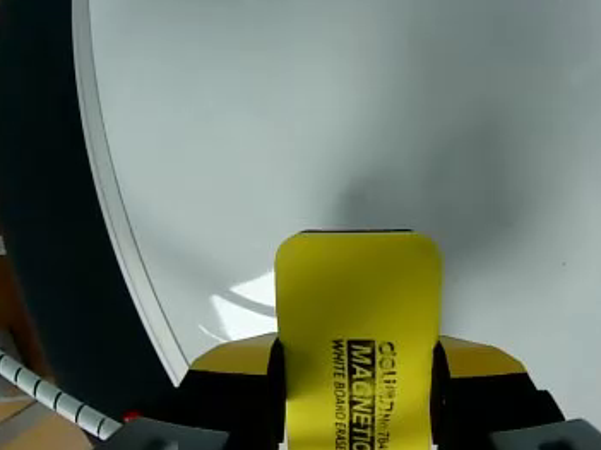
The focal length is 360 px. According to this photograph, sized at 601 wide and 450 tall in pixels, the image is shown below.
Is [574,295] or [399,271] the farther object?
[574,295]

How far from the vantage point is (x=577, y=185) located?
15.7cm

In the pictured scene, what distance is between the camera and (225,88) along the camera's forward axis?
183 mm

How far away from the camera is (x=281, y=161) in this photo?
18.1cm

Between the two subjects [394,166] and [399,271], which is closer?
[399,271]

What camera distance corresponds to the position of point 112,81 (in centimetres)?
19.4

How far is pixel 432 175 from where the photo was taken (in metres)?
0.170

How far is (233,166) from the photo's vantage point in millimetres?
185

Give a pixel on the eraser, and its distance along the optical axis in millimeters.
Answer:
(360,367), 96 millimeters

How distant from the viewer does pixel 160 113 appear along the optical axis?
0.623 feet

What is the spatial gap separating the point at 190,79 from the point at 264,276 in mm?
115

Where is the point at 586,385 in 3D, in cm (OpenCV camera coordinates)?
(17.5, 11.2, 16.1)

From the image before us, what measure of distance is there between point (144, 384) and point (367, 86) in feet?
0.741

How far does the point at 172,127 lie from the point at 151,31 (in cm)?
6.8

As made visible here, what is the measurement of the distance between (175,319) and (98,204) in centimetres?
8.4

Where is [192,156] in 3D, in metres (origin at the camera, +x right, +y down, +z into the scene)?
(-0.059, -0.036, 0.188)

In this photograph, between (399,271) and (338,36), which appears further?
(338,36)

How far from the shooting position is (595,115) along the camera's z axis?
0.152 meters
